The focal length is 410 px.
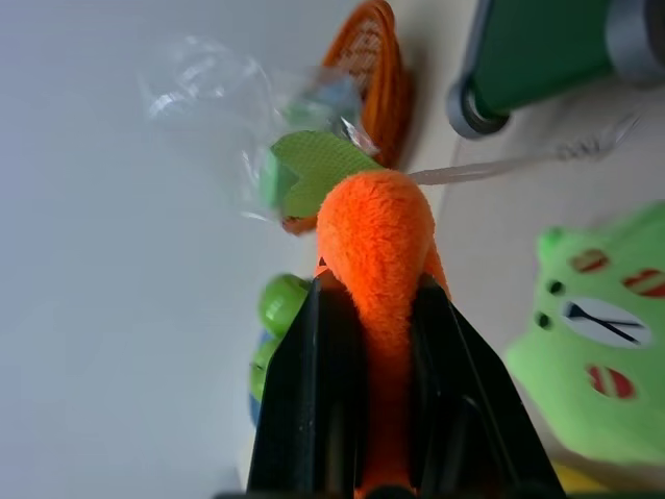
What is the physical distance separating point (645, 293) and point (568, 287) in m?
0.025

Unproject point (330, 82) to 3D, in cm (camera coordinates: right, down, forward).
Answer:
(-0.2, -17.4, 42.8)

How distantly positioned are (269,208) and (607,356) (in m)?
0.339

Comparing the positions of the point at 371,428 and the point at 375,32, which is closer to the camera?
the point at 371,428

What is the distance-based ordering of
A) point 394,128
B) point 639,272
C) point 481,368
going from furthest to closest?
point 394,128 > point 639,272 > point 481,368

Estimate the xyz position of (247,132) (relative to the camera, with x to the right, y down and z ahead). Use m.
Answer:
(-0.083, -0.115, 0.403)

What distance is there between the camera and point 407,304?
0.233 ft

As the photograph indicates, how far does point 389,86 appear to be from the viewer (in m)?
0.372

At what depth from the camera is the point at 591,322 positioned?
0.144 m

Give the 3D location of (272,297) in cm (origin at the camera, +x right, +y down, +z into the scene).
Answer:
(-6.3, 5.1, 43.4)

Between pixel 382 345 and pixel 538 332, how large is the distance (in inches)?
4.65

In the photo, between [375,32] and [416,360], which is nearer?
[416,360]

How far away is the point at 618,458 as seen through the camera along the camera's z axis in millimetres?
141

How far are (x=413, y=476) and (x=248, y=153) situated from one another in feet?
1.255

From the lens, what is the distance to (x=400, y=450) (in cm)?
6.9

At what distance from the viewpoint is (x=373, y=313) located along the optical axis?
70 millimetres

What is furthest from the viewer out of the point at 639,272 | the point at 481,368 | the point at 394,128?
the point at 394,128

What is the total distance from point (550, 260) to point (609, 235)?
0.075 ft

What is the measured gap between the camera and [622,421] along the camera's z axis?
5.35 inches

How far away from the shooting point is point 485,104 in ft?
0.697

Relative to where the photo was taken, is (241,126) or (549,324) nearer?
(549,324)

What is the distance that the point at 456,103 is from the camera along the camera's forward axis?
0.732 feet

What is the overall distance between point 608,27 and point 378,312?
14.7 cm
